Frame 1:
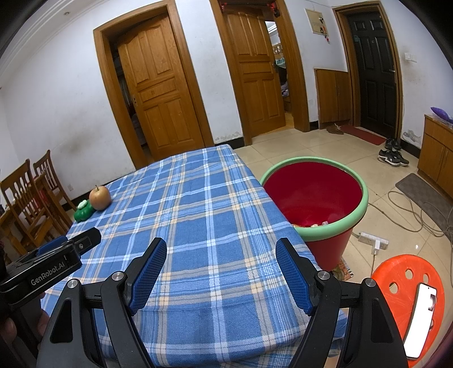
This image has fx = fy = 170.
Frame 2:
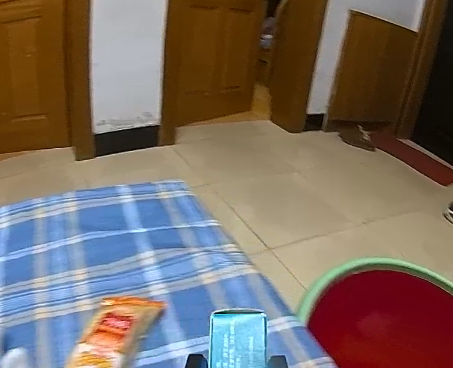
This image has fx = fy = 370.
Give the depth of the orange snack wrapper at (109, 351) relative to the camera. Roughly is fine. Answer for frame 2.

approx. 9 in

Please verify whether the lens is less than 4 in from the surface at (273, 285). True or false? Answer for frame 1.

false

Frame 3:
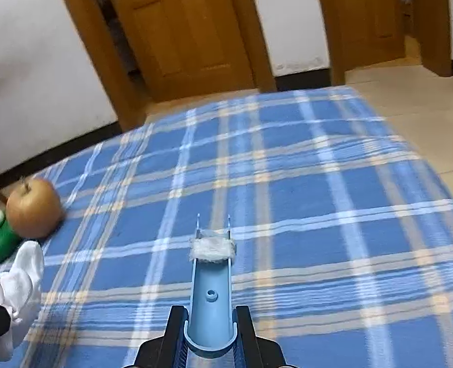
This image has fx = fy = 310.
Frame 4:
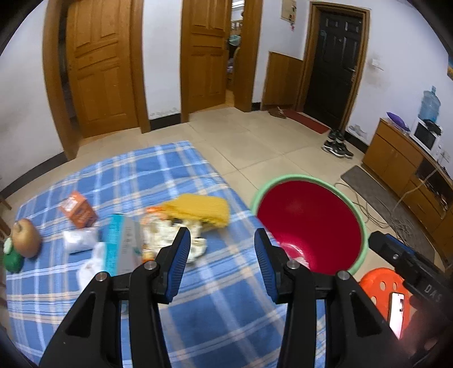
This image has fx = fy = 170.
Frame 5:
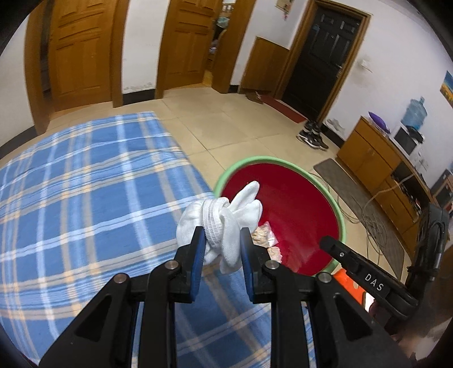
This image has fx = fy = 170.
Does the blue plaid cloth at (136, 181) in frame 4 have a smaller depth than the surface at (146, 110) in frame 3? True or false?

true

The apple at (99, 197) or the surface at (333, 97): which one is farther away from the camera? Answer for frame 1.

the surface at (333, 97)

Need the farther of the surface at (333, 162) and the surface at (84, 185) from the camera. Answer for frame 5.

the surface at (333, 162)

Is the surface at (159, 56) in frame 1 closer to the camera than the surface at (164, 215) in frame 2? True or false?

false

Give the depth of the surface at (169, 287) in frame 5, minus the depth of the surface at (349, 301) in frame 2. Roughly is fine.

-13 in

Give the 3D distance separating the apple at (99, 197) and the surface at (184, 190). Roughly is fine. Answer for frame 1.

approx. 10 in

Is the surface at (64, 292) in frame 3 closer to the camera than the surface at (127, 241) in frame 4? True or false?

false

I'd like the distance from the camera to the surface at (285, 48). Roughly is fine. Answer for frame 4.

approx. 67 in

